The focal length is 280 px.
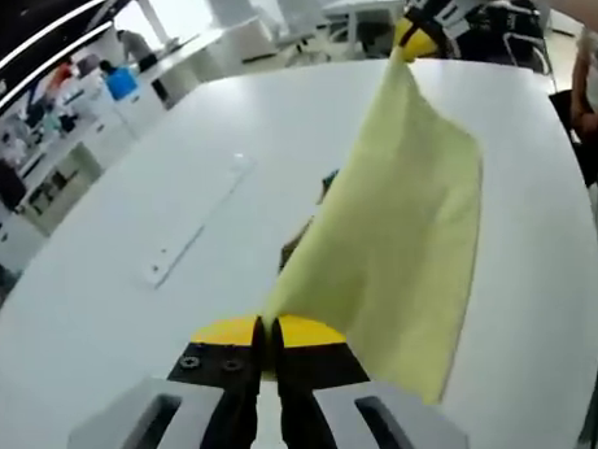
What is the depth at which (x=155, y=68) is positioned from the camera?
8.441 ft

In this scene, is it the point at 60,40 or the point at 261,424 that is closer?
the point at 261,424

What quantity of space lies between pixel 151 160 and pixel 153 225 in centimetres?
29.6

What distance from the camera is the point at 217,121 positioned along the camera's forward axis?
0.670 meters

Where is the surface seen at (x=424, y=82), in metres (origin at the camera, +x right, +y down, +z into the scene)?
(0.284, -0.296, 0.495)

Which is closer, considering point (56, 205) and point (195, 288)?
point (195, 288)

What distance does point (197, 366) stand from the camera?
0.237 feet

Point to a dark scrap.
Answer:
[288, 251]

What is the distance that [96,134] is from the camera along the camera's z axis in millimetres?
1614

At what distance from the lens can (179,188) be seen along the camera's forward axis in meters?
0.508

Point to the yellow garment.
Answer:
(397, 244)

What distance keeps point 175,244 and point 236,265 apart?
0.129 m

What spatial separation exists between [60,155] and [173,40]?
3.254 metres

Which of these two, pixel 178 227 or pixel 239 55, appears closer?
pixel 178 227

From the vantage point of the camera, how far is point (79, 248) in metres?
0.495

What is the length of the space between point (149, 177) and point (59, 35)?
636.8 centimetres

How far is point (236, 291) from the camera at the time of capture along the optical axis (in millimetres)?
319

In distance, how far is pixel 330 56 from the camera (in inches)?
87.02

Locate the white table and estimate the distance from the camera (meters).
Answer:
(136, 232), 0.460 meters

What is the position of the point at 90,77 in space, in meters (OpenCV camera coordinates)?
(-1.728, -1.216, 1.562)
